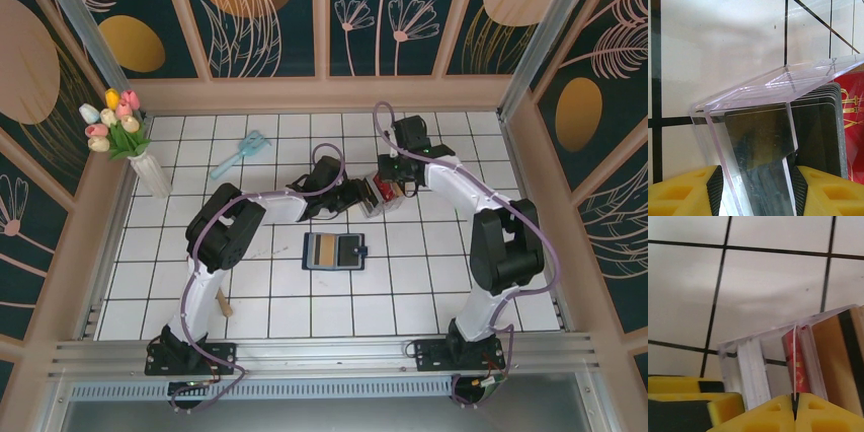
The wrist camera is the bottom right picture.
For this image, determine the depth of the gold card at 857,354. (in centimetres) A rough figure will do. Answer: Approximately 13 centimetres
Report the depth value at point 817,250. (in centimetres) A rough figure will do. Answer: Approximately 21 centimetres
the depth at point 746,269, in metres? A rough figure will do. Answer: Approximately 0.23 metres
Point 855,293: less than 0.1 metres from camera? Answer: No
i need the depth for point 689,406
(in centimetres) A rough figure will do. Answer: Approximately 13 centimetres
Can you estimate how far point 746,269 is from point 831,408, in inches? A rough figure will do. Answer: Approximately 7 inches
